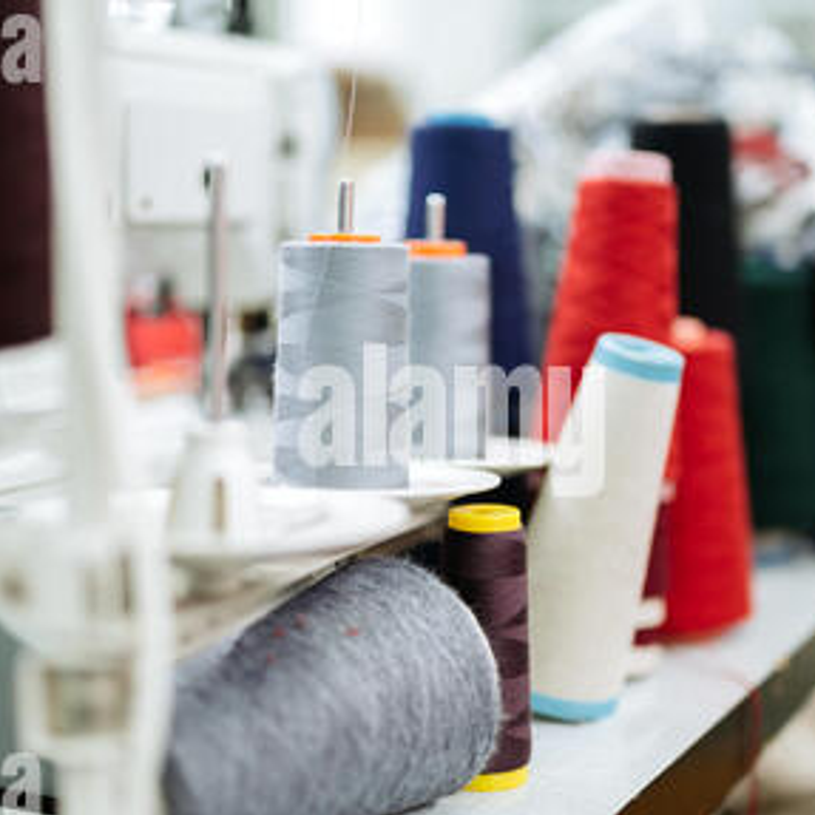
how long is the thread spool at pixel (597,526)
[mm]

160mm

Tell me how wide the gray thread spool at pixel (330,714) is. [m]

0.081m

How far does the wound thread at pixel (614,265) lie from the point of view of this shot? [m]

0.987m

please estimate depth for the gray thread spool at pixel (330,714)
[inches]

30.2in

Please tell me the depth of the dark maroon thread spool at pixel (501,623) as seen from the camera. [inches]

33.8in

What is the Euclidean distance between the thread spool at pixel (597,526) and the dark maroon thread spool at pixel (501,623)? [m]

0.079m

